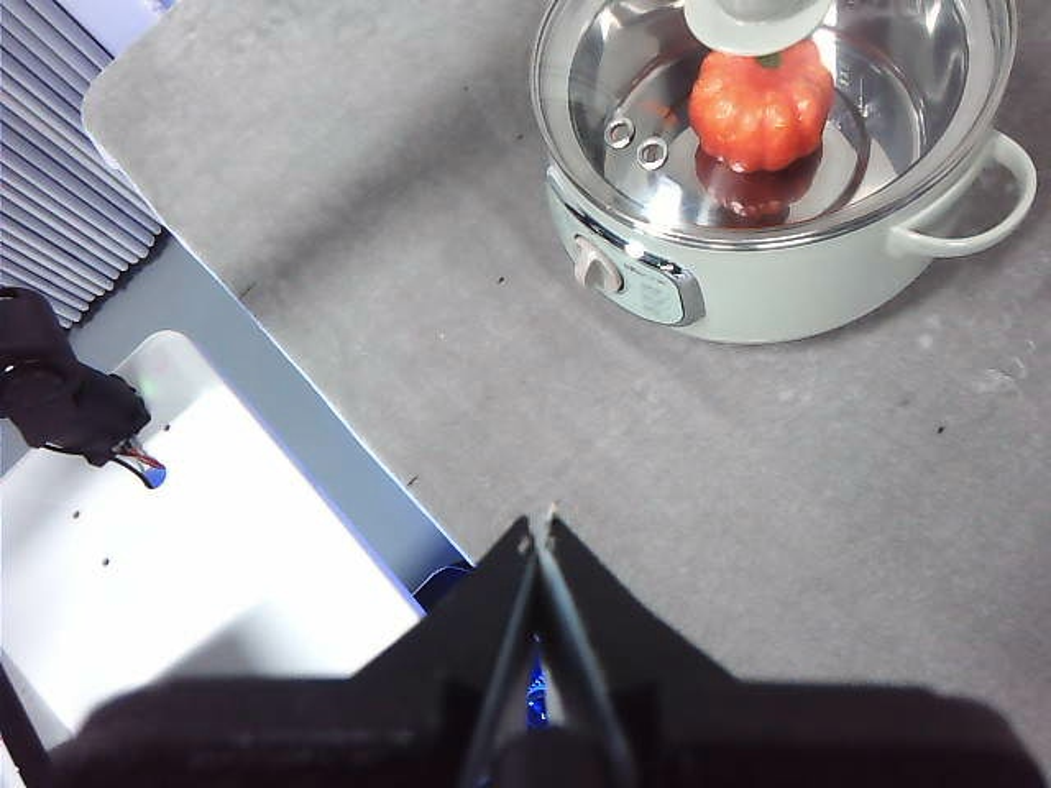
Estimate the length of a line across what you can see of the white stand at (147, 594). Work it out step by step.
Physical size ≈ 25.0 cm
Edges: (24, 702), (294, 468)
Apparent size = sqrt((294 - 24)^2 + (702 - 468)^2) = 357 px
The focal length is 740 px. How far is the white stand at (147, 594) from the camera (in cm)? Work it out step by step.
Depth = focal length * physical size / apparent size = 740 * 25.0 / 357 = 51.8 cm
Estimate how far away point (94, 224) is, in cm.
155.5
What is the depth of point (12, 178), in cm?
139.5
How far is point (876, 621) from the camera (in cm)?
40.7
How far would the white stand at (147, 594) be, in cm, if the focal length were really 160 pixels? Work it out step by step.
Depth = focal length * physical size / apparent size = 160 * 25.0 / 357 = 11.2 cm
